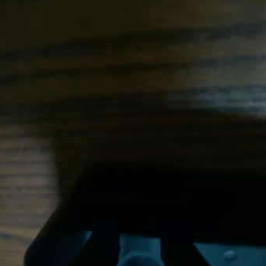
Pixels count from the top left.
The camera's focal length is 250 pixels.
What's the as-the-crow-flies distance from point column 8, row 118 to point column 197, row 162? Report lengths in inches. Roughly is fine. 3 in.
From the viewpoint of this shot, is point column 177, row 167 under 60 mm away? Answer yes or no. No.
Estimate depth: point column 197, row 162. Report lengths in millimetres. 111 mm.
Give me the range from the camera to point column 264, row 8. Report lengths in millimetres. 81 mm.
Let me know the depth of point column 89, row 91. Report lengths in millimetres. 97 mm.
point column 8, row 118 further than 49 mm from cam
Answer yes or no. Yes.
